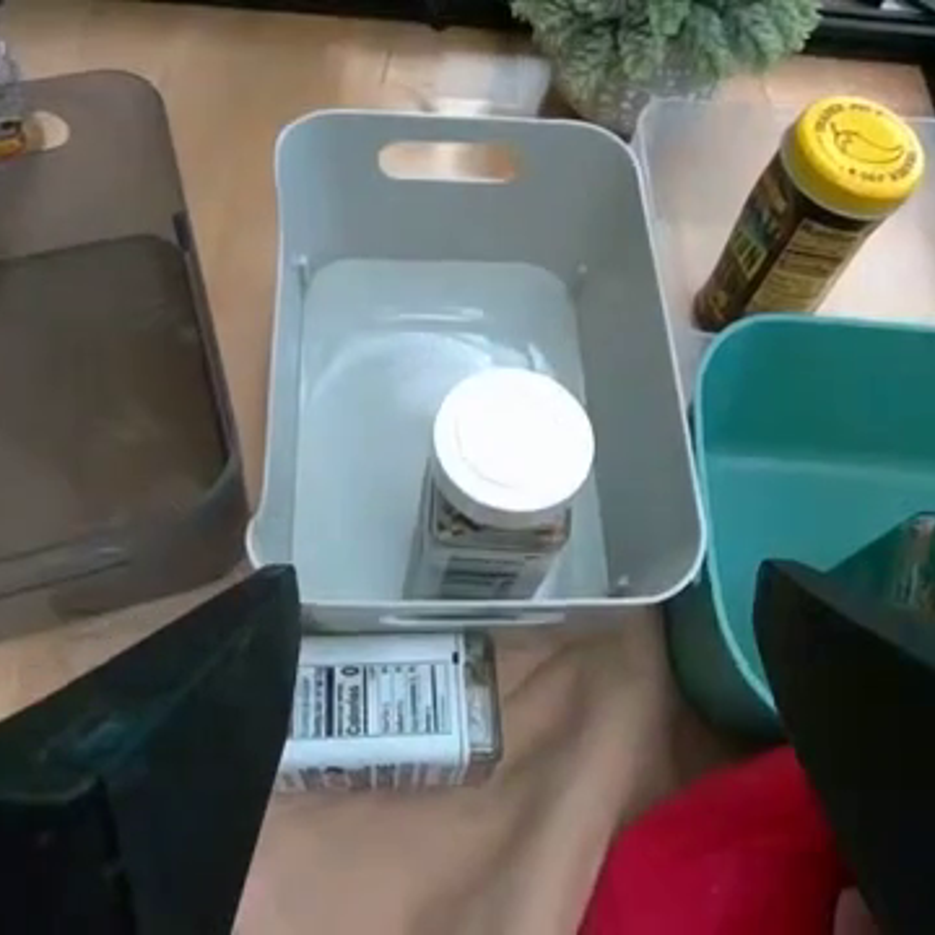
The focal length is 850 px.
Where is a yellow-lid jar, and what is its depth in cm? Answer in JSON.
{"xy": [806, 209], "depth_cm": 30.8}
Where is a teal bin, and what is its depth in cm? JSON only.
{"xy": [780, 429], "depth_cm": 35.2}
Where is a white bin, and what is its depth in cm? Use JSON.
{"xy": [307, 367], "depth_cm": 36.5}
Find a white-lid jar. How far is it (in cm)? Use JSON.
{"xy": [512, 486], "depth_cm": 22.8}
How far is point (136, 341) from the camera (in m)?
0.369
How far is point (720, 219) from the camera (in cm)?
42.5
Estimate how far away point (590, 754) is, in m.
0.293
